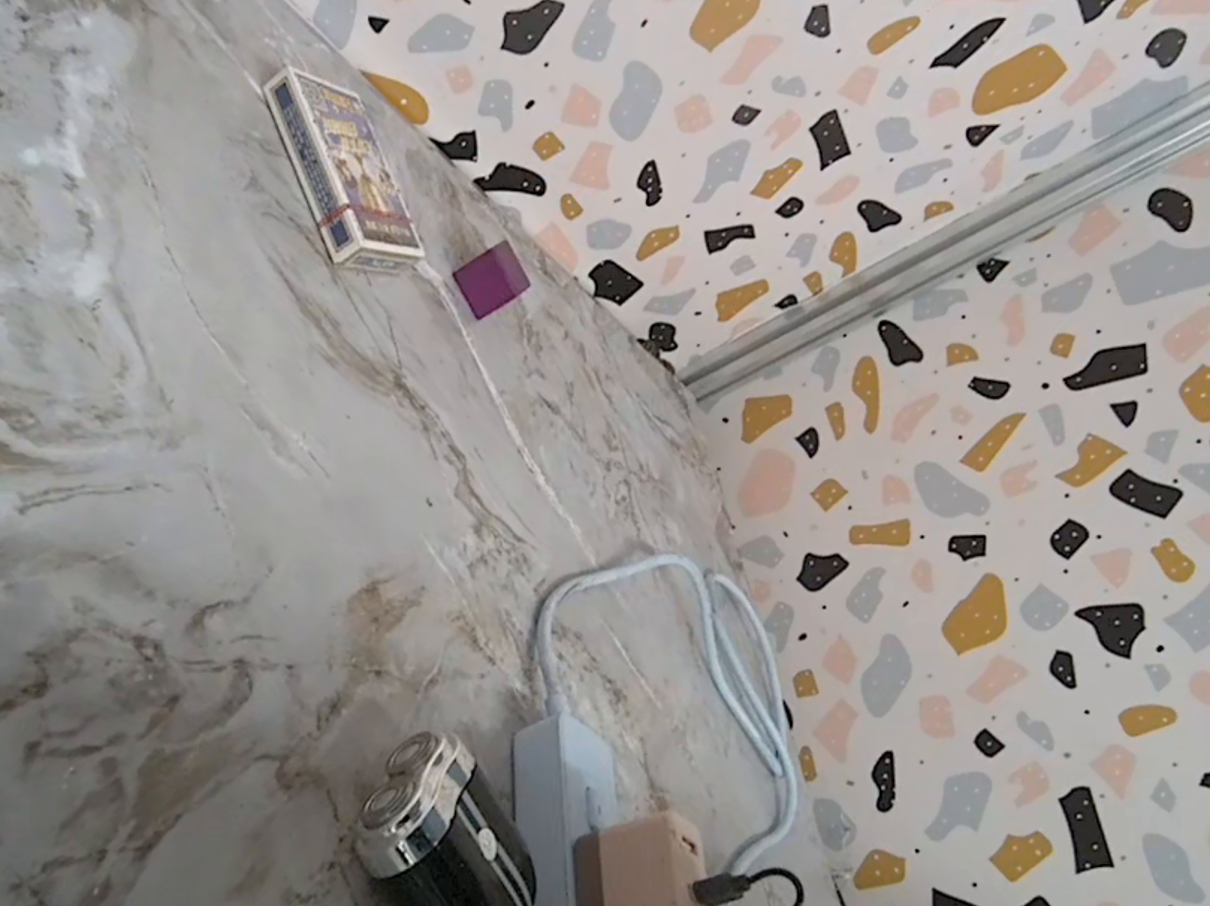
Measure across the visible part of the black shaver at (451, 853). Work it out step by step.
Actual size: about 4.9 cm
Opposite edges: (389, 893), (509, 817)
Size in pixels = sqrt((509 - 389)^2 + (893 - 817)^2) = 142 px
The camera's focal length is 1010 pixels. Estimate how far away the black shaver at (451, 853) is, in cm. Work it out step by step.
Distance from the camera = focal length * actual size / size in pixels = 1010 * 4.9 / 142 = 34.9 cm
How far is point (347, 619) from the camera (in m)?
0.379
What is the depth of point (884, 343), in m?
0.887
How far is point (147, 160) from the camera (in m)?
0.380
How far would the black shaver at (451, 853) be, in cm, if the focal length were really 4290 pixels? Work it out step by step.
Distance from the camera = focal length * actual size / size in pixels = 4290 * 4.9 / 142 = 148.0 cm
